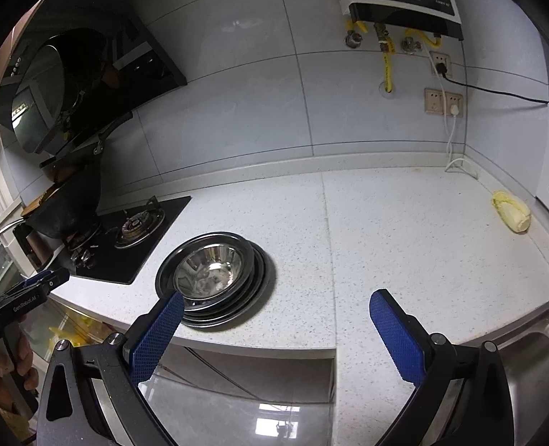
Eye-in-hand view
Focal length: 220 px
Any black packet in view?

no

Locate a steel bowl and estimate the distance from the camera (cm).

(x=210, y=268), 39.3 centimetres

